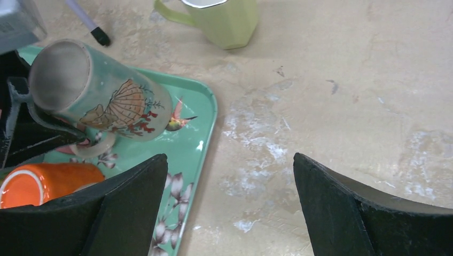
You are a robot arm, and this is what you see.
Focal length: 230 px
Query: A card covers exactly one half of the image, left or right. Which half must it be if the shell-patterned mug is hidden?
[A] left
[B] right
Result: A
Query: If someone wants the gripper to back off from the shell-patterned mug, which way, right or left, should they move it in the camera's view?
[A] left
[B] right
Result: B
